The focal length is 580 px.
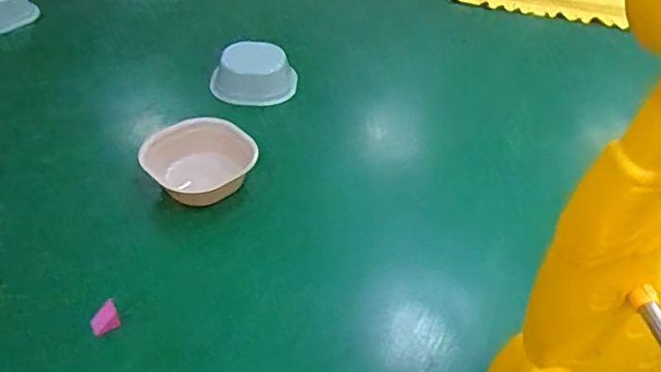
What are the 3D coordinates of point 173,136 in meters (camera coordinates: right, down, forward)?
(-0.367, -0.116, 1.381)

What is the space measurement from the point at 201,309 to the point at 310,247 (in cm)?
30.3

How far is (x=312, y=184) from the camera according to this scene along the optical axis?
61.70 inches

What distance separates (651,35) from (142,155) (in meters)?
1.106

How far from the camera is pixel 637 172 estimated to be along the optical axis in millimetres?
610

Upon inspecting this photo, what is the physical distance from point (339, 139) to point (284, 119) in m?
0.173

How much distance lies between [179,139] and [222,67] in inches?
14.73

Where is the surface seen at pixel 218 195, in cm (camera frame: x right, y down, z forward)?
(-25.8, 2.1, 135.9)

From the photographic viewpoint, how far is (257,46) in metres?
1.703

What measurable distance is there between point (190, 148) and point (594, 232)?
0.968 metres

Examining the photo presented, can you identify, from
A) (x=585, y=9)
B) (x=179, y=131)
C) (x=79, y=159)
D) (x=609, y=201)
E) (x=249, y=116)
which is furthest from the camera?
(x=585, y=9)

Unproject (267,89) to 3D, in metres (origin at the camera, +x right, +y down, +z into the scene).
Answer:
(-0.181, -0.277, 1.691)

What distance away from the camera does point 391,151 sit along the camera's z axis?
1.767 meters

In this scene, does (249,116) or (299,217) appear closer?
(299,217)

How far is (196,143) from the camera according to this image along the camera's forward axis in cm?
139.2

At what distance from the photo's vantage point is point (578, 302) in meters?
0.764

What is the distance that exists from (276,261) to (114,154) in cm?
50.1

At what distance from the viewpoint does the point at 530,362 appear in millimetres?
866

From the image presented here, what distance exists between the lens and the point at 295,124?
1.690 meters

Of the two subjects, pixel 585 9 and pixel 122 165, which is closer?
pixel 122 165

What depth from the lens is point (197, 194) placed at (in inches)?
51.65

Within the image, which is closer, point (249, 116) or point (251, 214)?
point (251, 214)

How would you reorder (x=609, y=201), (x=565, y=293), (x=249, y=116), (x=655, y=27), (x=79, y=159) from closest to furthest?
(x=655, y=27), (x=609, y=201), (x=565, y=293), (x=79, y=159), (x=249, y=116)
